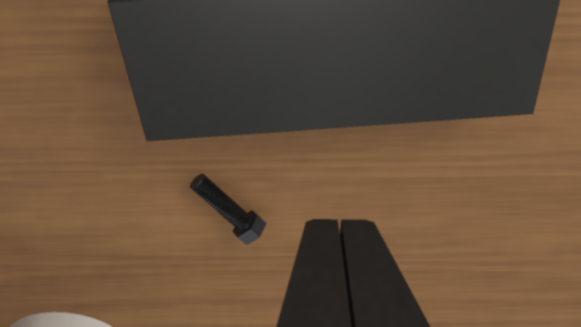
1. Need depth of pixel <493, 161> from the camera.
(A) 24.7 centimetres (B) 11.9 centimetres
A
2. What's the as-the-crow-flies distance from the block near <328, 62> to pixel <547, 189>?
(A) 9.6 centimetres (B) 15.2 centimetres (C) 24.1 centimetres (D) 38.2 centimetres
B
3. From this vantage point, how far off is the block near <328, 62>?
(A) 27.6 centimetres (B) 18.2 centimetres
B
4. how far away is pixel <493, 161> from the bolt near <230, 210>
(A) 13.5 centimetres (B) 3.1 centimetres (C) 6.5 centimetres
A
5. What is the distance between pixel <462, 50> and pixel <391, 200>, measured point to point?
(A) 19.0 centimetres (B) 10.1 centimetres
B
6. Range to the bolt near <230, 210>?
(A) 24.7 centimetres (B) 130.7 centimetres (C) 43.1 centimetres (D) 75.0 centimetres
A
